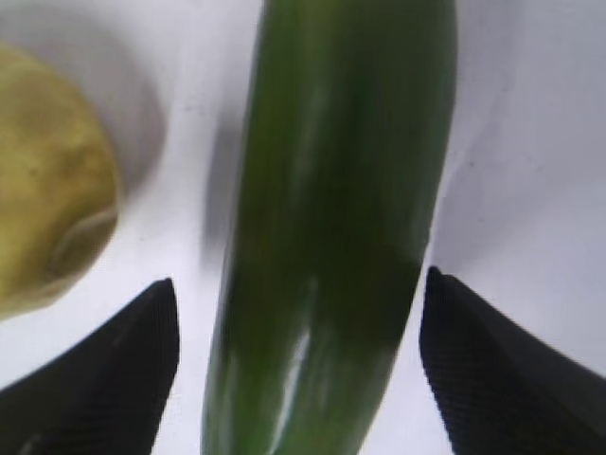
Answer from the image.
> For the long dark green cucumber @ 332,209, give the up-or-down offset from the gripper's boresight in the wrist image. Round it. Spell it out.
Three centimetres up
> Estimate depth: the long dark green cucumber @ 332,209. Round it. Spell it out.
Ten centimetres
